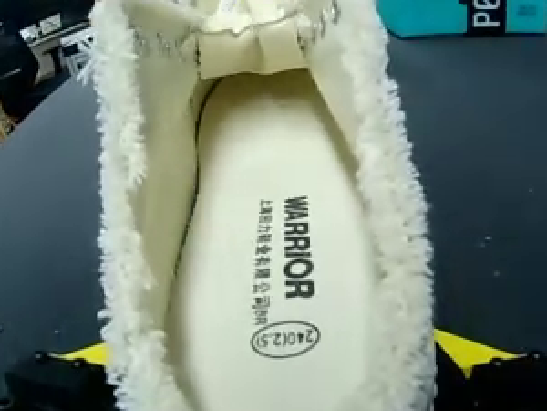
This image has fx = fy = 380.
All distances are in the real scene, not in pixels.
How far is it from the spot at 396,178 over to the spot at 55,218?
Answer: About 201 mm.
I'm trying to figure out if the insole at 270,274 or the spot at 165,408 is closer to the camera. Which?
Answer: The spot at 165,408.
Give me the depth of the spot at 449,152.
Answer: About 192 mm.
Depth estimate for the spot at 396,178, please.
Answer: About 75 mm.
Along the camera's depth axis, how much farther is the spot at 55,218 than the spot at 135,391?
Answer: About 137 mm.
